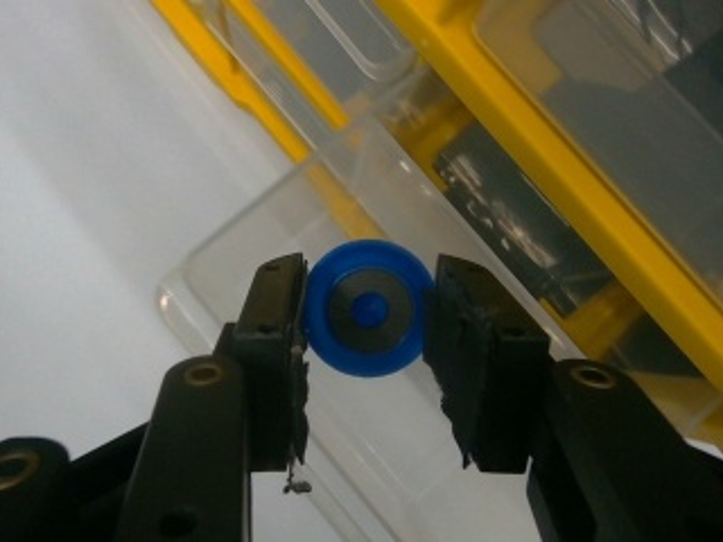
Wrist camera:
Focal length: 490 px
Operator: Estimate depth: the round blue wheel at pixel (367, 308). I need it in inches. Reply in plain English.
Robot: 3.5 inches or so.
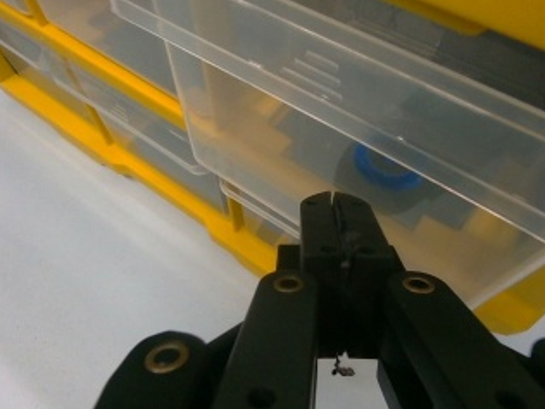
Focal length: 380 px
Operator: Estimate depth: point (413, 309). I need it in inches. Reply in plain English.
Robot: 2.5 inches or so.
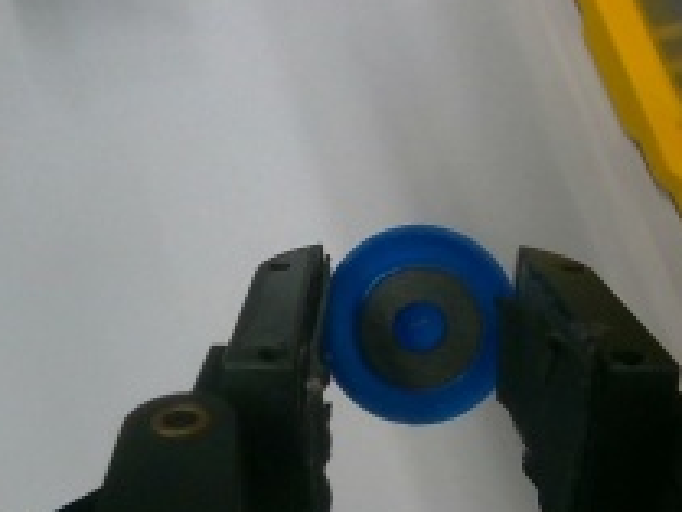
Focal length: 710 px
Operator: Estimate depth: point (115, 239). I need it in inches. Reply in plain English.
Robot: 11.7 inches or so.
